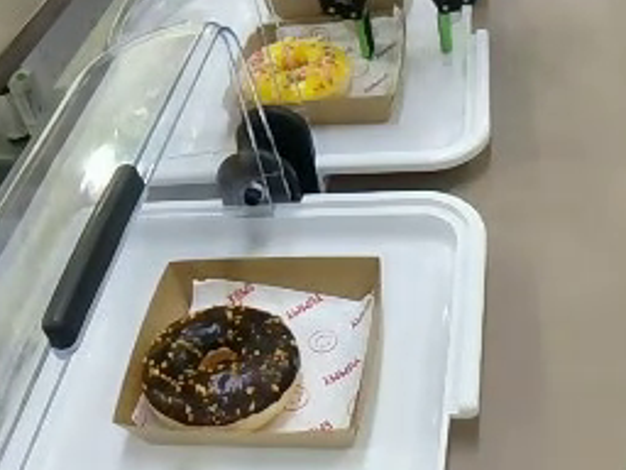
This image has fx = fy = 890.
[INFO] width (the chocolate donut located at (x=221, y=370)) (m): 0.09
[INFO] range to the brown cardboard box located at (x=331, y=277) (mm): 558
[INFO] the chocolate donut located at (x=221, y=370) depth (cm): 51
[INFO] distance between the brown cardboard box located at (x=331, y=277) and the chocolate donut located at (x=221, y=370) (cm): 10
